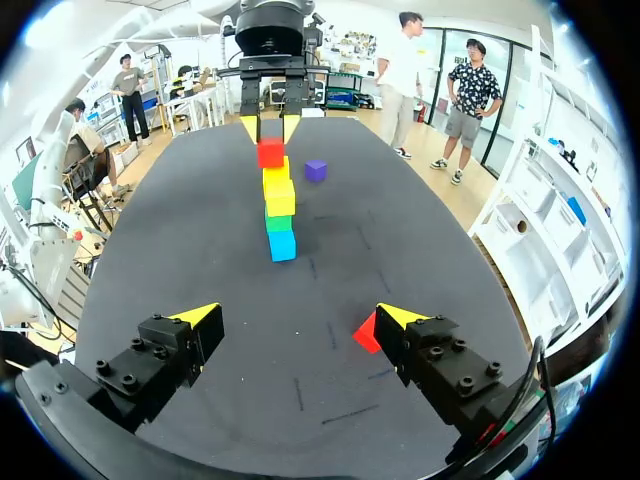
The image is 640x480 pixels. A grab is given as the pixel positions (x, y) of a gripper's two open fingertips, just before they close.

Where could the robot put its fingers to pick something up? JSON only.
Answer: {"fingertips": [[255, 190], [302, 187]]}

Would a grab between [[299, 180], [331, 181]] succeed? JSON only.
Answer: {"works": false, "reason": "slips"}

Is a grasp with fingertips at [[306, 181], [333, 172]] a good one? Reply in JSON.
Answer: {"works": true}

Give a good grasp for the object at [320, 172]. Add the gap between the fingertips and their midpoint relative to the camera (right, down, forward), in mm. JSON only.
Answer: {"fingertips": [[300, 173], [330, 174]], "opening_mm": 58, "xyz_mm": [16, -116, 397]}

